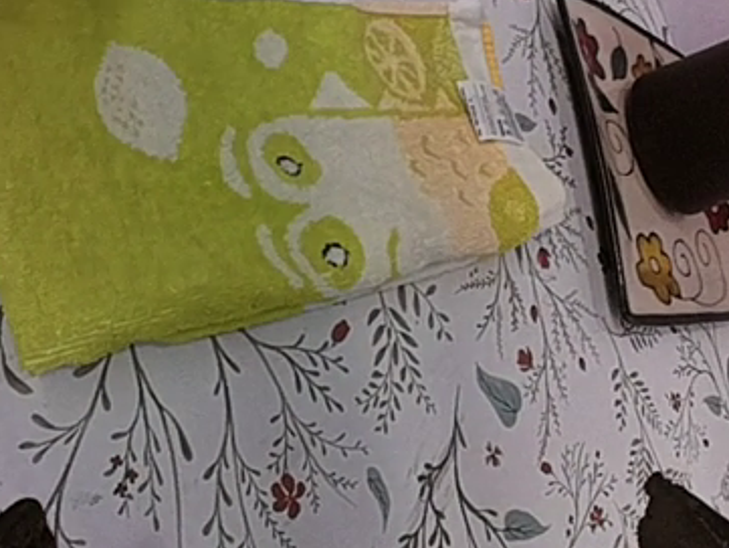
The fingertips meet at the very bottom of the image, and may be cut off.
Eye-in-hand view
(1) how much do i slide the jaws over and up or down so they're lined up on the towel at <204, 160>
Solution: 44 mm to the left / 2 mm up
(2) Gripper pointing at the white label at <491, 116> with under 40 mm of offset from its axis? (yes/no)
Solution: No
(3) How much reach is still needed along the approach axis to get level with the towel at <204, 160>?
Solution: Around 139 mm
